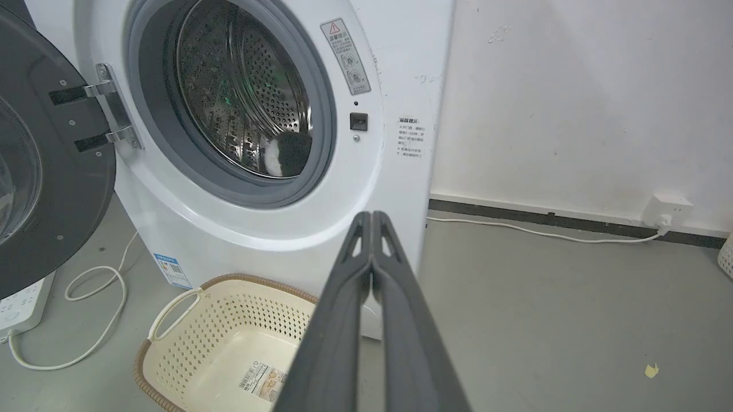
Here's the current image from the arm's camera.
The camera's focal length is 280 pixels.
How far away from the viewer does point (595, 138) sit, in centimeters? I'd estimate 73.9 cm.
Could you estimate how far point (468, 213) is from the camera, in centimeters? Maybe 95.5 cm.
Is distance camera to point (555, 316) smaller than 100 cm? yes
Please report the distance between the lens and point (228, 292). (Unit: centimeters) Around 57.5 cm.
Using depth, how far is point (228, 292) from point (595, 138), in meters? My estimate is 0.988 m.
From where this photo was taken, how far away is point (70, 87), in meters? 0.381 m from the camera.
